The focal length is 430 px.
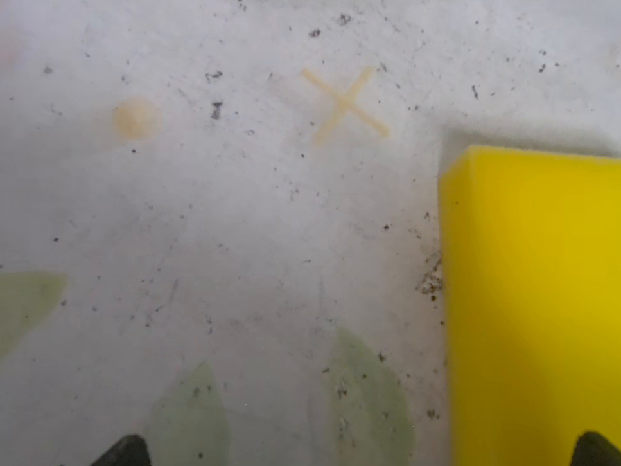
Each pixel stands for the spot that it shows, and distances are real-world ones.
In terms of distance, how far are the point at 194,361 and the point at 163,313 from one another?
15 millimetres

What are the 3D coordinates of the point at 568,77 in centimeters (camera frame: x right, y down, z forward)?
(9.6, -5.4, 14.8)

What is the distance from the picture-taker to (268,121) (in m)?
0.137

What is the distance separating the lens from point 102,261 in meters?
0.125

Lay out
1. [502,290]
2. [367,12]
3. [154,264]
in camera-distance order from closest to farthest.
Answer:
1. [502,290]
2. [154,264]
3. [367,12]

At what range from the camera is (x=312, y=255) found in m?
0.129

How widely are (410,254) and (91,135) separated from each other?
9.8 cm

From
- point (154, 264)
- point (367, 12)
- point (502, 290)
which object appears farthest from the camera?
point (367, 12)

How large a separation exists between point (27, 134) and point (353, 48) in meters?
0.099

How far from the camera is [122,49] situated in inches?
5.44

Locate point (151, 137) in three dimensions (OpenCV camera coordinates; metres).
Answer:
(-0.045, -0.027, 0.133)

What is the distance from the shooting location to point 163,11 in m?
0.142

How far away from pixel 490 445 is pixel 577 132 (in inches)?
4.19

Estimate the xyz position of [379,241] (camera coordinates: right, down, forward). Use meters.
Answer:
(0.022, 0.002, 0.131)

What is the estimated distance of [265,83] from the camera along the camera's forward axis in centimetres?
13.9

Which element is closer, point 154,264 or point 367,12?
point 154,264

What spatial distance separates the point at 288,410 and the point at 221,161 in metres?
0.069

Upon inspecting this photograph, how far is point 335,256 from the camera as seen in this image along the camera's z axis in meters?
0.130

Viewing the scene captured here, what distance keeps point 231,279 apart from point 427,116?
80 millimetres

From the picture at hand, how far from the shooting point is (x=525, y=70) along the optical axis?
0.483 ft

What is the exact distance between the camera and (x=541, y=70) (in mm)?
147

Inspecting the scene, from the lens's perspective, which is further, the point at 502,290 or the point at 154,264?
the point at 154,264
